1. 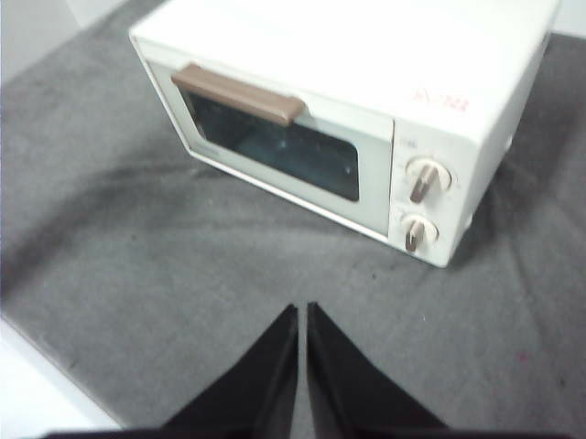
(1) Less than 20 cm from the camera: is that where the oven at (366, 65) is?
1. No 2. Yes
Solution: 1.
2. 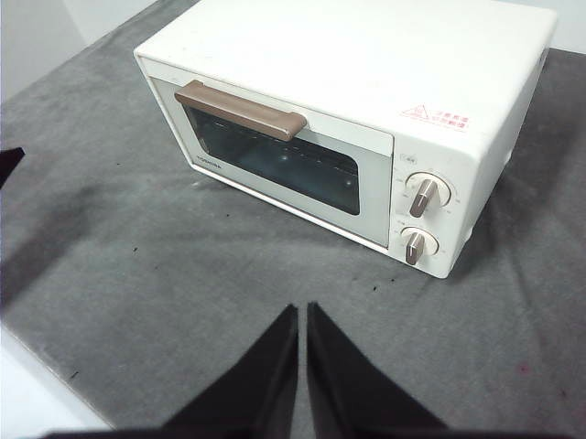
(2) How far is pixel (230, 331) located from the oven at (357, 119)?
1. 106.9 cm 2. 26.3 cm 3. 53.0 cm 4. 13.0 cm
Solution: 2.
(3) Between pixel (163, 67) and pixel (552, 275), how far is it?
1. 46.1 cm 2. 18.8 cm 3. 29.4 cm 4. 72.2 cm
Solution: 1.
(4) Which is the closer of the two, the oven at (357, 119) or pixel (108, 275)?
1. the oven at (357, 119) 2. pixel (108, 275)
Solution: 1.
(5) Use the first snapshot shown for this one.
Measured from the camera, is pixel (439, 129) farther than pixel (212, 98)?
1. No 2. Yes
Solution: 1.
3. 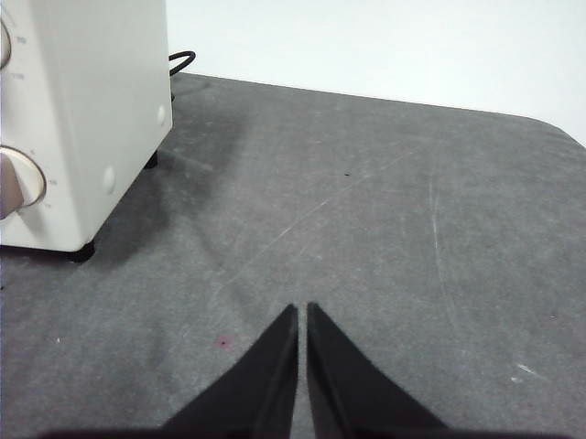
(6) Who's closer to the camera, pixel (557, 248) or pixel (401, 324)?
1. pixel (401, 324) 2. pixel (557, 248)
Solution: 1.
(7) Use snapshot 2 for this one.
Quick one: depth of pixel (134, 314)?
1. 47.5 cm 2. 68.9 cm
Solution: 1.
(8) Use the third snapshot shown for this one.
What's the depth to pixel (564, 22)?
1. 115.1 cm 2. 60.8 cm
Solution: 2.
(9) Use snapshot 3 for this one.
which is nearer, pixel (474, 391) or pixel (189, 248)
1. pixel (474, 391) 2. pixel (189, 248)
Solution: 1.
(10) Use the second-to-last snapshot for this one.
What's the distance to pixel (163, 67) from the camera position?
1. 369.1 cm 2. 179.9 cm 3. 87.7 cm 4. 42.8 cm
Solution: 4.
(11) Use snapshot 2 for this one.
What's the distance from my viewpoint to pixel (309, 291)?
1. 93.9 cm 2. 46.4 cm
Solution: 2.
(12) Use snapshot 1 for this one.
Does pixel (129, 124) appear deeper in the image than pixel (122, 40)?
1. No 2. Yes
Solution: 1.
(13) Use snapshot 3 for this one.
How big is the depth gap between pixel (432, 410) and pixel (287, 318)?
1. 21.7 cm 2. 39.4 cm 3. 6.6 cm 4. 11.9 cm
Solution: 4.
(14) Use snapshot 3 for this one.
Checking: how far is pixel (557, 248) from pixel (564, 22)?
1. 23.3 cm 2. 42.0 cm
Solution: 2.
